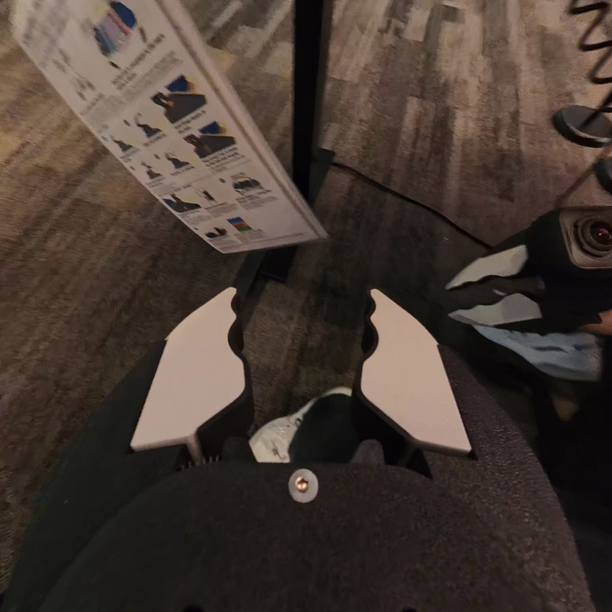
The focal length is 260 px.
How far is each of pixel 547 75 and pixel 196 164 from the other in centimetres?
190.0

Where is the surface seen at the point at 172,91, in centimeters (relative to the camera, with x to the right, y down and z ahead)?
(-16.3, -26.2, 31.3)

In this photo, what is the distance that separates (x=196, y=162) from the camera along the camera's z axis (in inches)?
15.81

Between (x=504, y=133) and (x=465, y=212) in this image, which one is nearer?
(x=465, y=212)

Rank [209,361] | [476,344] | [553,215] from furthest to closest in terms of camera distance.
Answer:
[476,344]
[553,215]
[209,361]

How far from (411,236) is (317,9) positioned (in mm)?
615

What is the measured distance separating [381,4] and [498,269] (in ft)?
6.958

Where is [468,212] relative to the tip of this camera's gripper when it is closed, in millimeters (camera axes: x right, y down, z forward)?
(578, -327, 771)

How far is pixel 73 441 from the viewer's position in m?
0.589

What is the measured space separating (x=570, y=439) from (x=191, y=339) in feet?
1.440

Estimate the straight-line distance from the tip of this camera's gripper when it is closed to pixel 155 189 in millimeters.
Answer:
500

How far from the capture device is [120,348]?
67.2 centimetres

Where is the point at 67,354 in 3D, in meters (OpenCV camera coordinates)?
(-0.612, 0.124, 0.659)

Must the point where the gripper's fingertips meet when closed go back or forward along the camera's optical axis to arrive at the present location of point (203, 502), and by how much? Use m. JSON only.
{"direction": "back", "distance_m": 0.098}

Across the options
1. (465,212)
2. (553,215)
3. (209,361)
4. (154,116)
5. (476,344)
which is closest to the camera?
(209,361)

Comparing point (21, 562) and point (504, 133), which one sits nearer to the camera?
point (21, 562)

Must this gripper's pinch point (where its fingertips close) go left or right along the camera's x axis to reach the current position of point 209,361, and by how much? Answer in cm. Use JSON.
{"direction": "left", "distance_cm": 3.0}

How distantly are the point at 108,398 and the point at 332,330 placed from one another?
66.6cm

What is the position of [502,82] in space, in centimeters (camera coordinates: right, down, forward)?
(95.4, -108.6, 124.7)

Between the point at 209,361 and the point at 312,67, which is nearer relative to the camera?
the point at 209,361

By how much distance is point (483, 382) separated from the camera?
0.671 metres

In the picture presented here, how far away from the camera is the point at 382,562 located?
0.133ft

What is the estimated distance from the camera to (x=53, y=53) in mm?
336

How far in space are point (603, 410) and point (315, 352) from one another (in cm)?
51.1

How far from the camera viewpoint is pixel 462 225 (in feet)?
2.921

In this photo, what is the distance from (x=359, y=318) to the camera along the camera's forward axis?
0.739 metres

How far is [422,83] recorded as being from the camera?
1.211 metres
